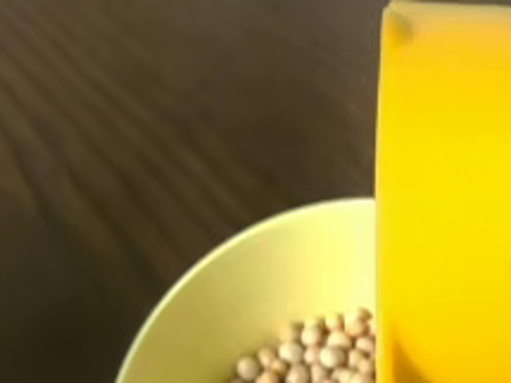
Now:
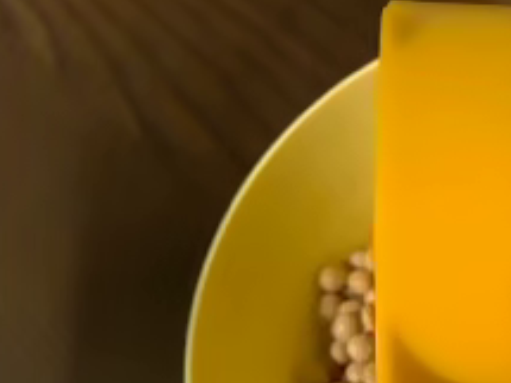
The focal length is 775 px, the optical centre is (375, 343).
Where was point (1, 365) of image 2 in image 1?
out of view
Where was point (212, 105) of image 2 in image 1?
[111, 200]
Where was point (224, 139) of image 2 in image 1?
[120, 232]
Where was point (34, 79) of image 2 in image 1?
out of view
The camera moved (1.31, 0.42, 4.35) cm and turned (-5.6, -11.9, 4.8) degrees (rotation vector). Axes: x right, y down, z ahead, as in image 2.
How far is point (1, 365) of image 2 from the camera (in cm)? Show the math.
Same point in image 1: out of view, so can't triangulate
Depth by eye ≈ 30.3 cm
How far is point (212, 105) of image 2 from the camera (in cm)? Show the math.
Same point in image 1: (111, 200)
Lens distortion: small
Without the rotation = (111, 200) rotated by (5.6, 11.9, -4.8) degrees = (264, 144)
Parallax in x = 264 - 212 = 52 px
Pixels from centre = 264 - 375 = -111 px
Depth = (focal length * move right - pixels from centre * move ahead) / parallax = (775 * 1.31 - (-111) * 4.35) / 52 = (1015.25 - (-482.85)) / 52 = 1498.1 / 52 = 28.8 cm
